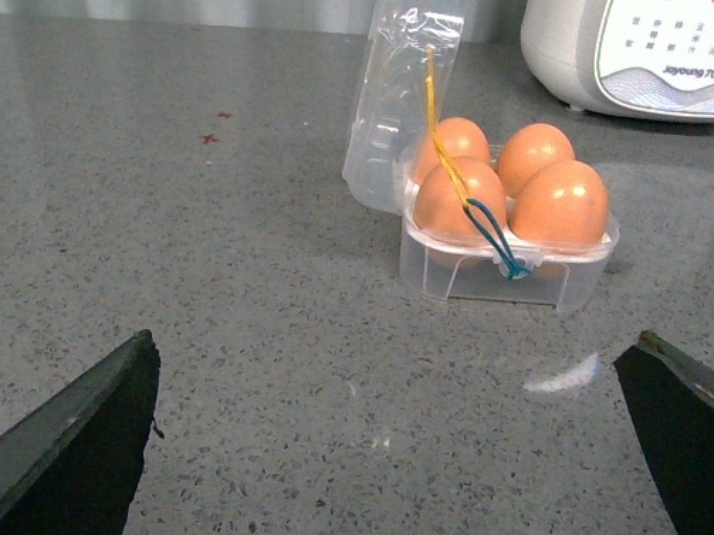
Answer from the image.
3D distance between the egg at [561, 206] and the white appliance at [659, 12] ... 10.3 inches
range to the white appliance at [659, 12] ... 16.3 inches
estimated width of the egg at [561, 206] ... 1.6 inches
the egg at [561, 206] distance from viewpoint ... 9.8 inches
